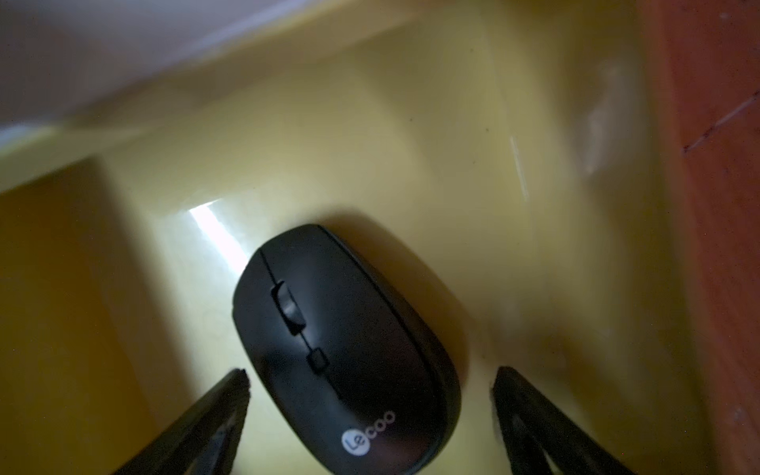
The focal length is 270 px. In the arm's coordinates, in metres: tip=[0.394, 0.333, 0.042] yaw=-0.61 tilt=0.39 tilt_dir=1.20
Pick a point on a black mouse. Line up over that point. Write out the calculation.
Black mouse: pixel (352, 363)
Where the gripper would land: (375, 385)
Gap right in the image ≈ -0.007 m
Gap up in the image ≈ 0.011 m
Image right, in the arm's axes = (cos(yaw), sin(yaw)) = (cos(-0.61), sin(-0.61)) = (0.820, -0.573)
Image up, in the arm's axes = (-sin(yaw), cos(yaw)) = (0.573, 0.820)
Move = gap right × image right + gap up × image up = -0.007 × (0.820, -0.573) + 0.011 × (0.573, 0.820) = (0.001, 0.013) m
Goal = tip + move = (0.394, 0.333) + (0.001, 0.013) = (0.395, 0.346) m
Distance to move = √(0.001² + 0.013²) = 0.013 m
Lined up before the move (within 0.02 m)? 0.013 < 0.02, so yes
